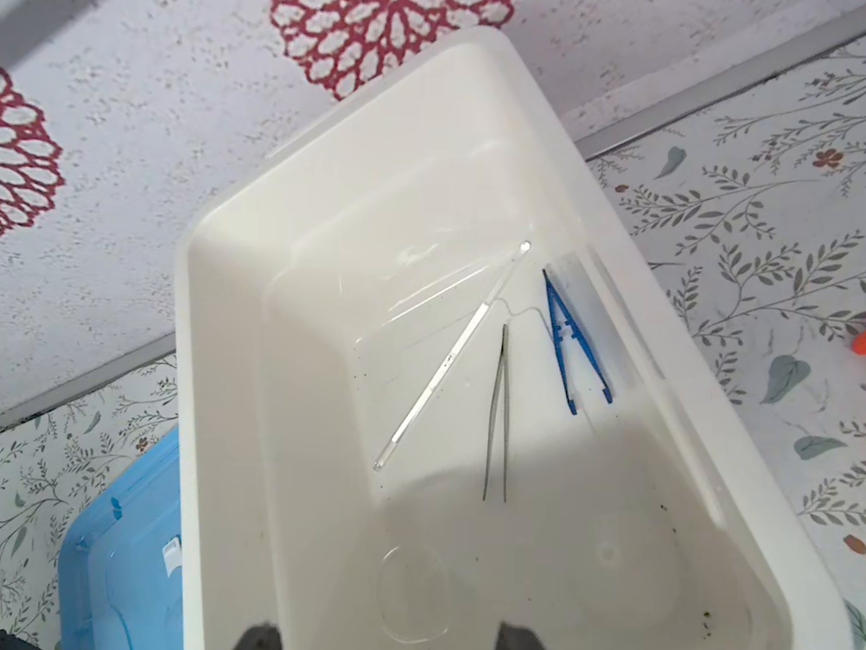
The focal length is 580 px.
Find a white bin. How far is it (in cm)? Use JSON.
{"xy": [219, 455], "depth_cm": 31.0}
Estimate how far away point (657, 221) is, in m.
0.412
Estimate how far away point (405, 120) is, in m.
0.358
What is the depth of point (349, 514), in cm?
39.3
